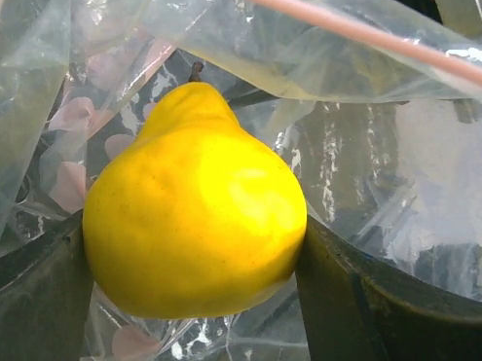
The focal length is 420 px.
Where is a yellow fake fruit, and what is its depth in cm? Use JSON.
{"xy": [196, 207], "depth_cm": 11.2}
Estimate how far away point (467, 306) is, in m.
0.07
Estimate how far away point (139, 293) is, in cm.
11.7
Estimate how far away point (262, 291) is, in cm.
12.1
